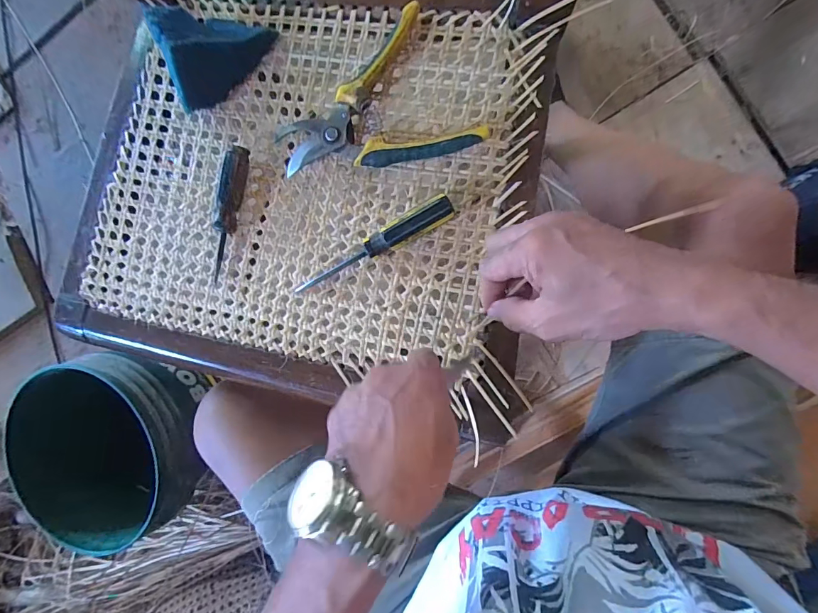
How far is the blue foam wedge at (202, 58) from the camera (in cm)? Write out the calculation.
Opposite edges: (150, 33), (278, 33)
True span parallel to the image plane: about 11.6 cm
Span in pixels = 278 - 150 = 128 px
Focal length: about 410 px
Distance from the camera = focal length * true span / span in pixels = 410 * 11.6 / 128 = 37.2 cm
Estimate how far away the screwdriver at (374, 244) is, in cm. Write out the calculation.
Opposite edges: (294, 292), (451, 203)
True span parallel to the image plane: about 16.5 cm
Span in pixels = sqrt((451 - 294)^2 + (292 - 203)^2) = 180 px
Distance from the camera = focal length * true span / span in pixels = 410 * 16.5 / 180 = 37.6 cm
